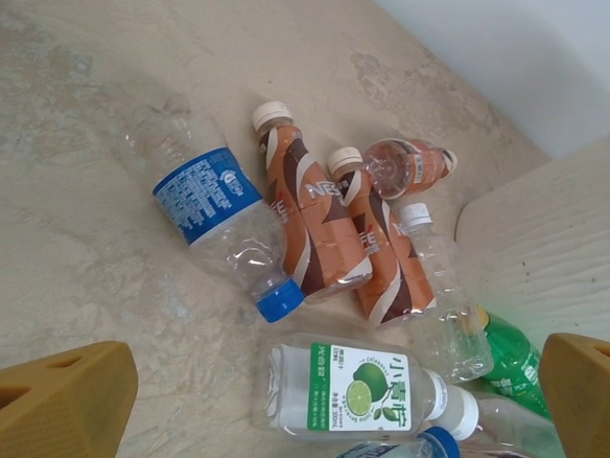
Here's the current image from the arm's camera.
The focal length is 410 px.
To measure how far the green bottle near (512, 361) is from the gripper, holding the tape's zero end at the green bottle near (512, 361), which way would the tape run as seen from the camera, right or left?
Left
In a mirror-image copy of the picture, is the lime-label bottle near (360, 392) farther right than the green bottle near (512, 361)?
Yes
